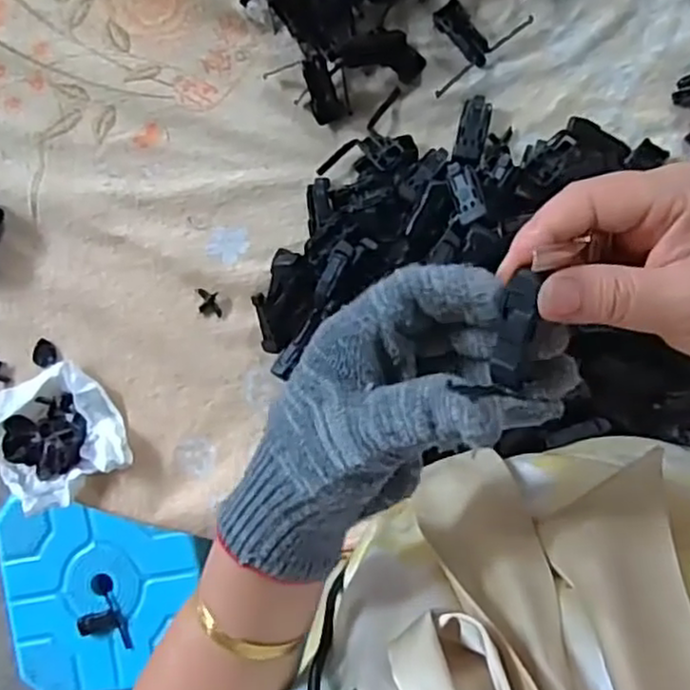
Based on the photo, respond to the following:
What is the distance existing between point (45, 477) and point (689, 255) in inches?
19.52

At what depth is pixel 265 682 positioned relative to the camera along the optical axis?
322 millimetres

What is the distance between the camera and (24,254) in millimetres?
548

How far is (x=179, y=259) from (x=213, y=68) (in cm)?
14.9

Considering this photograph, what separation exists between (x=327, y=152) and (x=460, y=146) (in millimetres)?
97

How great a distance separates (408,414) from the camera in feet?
0.819

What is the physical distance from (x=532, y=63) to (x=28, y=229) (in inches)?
15.94

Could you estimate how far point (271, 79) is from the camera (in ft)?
1.695

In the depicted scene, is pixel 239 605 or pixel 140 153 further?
pixel 140 153

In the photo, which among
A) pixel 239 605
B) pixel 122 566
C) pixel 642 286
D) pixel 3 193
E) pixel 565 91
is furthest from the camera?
pixel 122 566

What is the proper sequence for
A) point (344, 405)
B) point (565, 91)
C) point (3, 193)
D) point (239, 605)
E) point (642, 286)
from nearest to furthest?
point (642, 286) < point (344, 405) < point (239, 605) < point (565, 91) < point (3, 193)

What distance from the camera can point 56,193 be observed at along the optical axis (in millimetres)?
541

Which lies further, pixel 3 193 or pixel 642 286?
pixel 3 193

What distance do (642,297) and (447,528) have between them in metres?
0.169

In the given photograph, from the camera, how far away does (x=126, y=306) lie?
536mm

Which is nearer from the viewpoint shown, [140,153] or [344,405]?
[344,405]

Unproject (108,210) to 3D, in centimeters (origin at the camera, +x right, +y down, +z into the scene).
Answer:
(-18.5, -10.6, 53.4)

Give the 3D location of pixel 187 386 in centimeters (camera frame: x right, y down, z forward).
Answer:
(-12.2, 3.1, 53.5)

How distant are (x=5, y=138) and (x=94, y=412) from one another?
0.768 feet

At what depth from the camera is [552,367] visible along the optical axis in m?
0.267

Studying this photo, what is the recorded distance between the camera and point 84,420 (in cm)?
53.8

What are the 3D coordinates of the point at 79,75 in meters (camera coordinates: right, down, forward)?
(-0.211, -0.215, 0.538)

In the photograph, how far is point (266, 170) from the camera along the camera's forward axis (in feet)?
1.708
